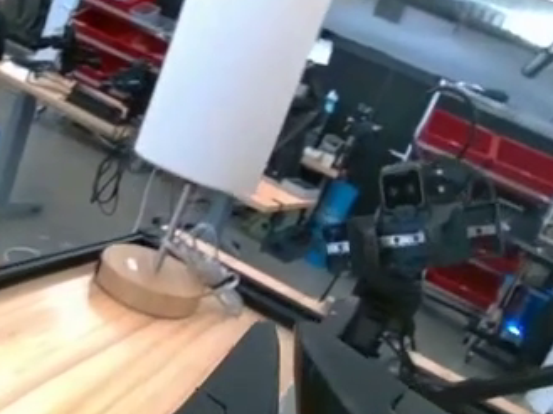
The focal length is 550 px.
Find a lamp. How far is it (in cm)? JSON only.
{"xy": [258, 0], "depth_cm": 55.3}
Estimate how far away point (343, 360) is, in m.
0.09
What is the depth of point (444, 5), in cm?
449.4
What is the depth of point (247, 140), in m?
0.61
